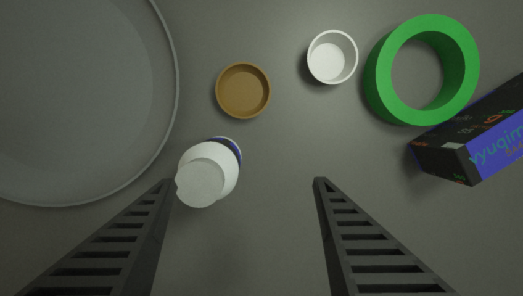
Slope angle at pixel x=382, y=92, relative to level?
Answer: 1 degree
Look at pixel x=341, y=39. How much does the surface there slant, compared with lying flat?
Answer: 73 degrees
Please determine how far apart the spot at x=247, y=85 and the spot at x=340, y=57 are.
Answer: 4.0 in
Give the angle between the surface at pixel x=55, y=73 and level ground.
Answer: 0 degrees
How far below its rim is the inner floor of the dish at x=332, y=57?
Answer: 0.6 in
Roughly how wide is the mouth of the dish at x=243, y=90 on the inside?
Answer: 2.0 in
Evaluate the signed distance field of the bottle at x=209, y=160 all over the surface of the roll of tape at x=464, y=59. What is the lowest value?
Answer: 5.9 in
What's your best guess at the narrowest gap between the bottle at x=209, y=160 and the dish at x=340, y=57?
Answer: 4.1 in
